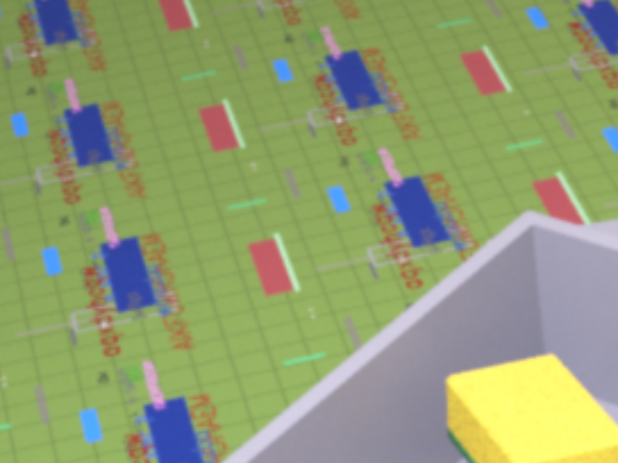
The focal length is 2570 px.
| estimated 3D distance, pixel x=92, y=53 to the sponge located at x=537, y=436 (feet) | 2.6 |
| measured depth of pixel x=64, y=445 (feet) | 5.3 |
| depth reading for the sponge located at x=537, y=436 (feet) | 4.5 |
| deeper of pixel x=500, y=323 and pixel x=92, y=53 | pixel x=92, y=53 |
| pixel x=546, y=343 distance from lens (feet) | 5.2 |
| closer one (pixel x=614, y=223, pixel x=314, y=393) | pixel x=314, y=393 |
